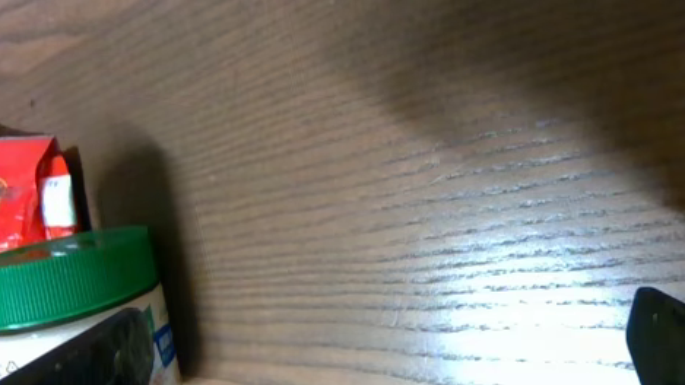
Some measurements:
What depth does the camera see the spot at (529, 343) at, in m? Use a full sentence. The camera sees the spot at (529, 343) at a depth of 0.143 m.
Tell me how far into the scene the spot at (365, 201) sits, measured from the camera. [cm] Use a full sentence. In this image, the depth of the spot at (365, 201) is roughly 16.2 cm.
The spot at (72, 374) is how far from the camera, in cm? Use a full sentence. From the viewpoint of this photo, the spot at (72, 374) is 7.8 cm away.
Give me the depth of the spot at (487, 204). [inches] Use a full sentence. The camera sees the spot at (487, 204) at a depth of 5.5 in.
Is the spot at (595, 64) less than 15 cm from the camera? Yes.
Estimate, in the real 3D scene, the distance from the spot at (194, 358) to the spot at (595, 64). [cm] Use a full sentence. The estimated distance from the spot at (595, 64) to the spot at (194, 358) is 20.4 cm.
